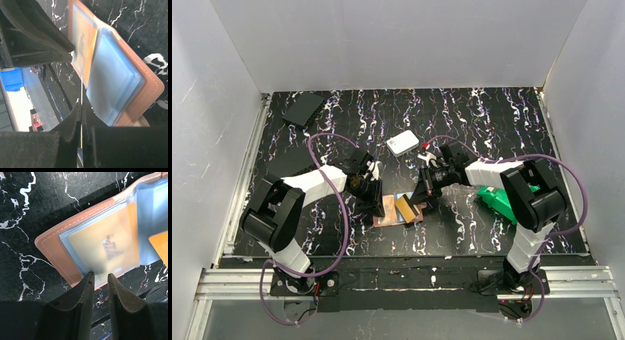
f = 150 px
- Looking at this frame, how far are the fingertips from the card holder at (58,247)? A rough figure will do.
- 0.05 metres
